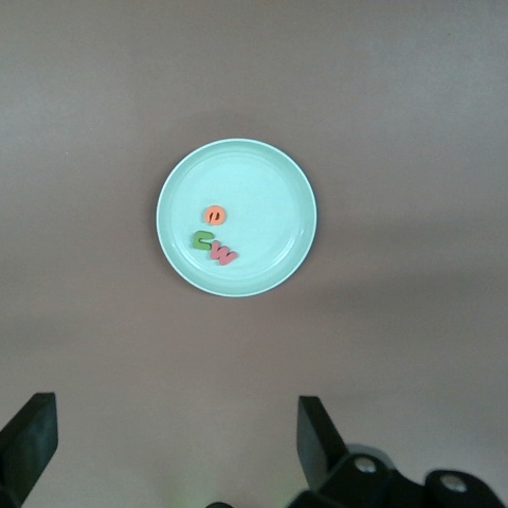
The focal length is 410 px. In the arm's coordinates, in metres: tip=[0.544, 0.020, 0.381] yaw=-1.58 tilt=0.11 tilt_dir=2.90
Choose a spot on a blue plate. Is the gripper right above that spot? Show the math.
Blue plate: pixel (246, 177)
Where the gripper would land: (203, 238)
Offset right in the image ≈ 0.054 m
Offset up in the image ≈ 0.078 m
Image right, in the arm's axes = (cos(yaw), sin(yaw)) = (cos(-1.58), sin(-1.58)) = (-0.009, -1.000)
Image up, in the arm's axes = (-sin(yaw), cos(yaw)) = (1.000, -0.009)
Move = offset right × image right + offset up × image up = 0.054 × (-0.009, -1.000) + 0.078 × (1.000, -0.009) = (0.078, -0.055) m
Goal = tip + move = (0.544, 0.020) + (0.078, -0.055) = (0.622, -0.035) m
Length of the move = √(0.078² + (-0.055)²) = 0.095 m
Lined up (within 0.02 m)? 0.095 ≥ 0.02, so no
